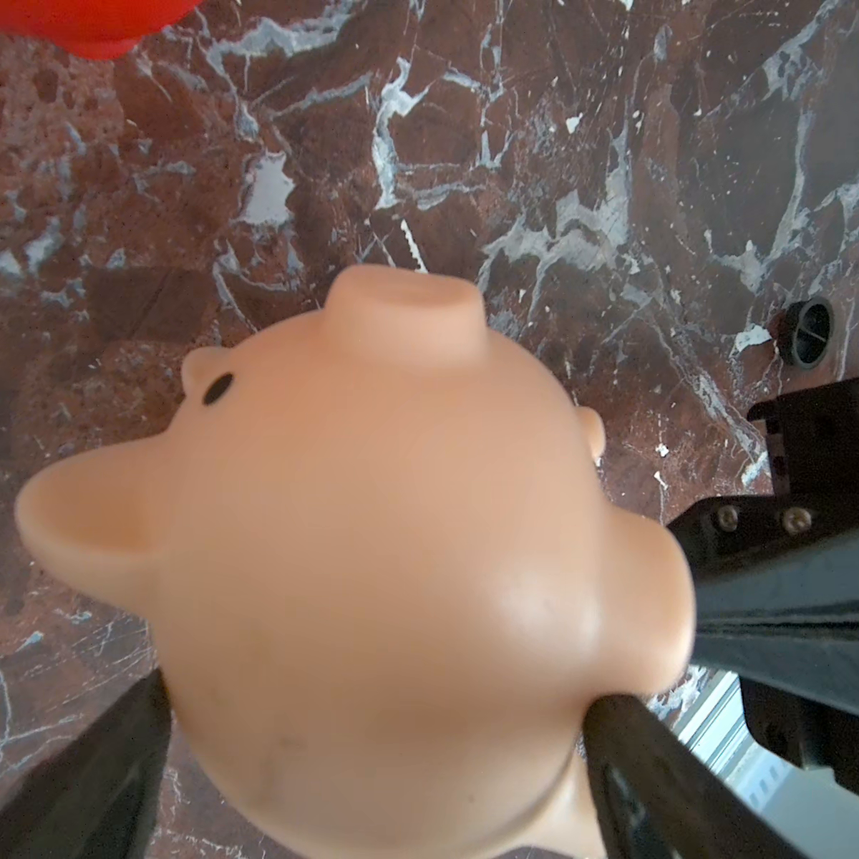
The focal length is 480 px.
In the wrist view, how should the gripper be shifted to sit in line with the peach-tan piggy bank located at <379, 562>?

right 0.1 centimetres, up 4.0 centimetres

